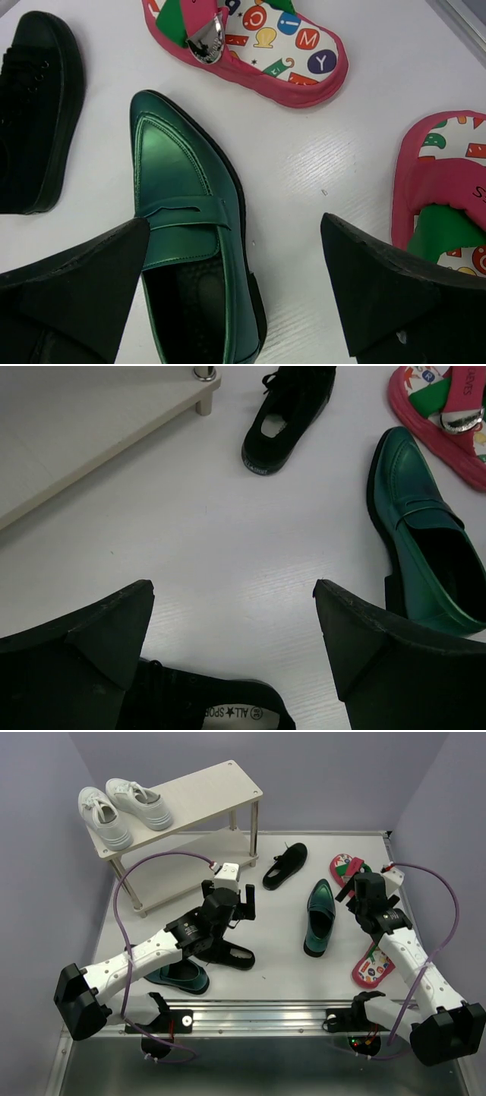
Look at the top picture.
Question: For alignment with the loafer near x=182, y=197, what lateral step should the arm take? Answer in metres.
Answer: Best guess: 0.050 m to the left.

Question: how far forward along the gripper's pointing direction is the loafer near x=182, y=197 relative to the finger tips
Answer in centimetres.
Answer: Approximately 8.5 cm.

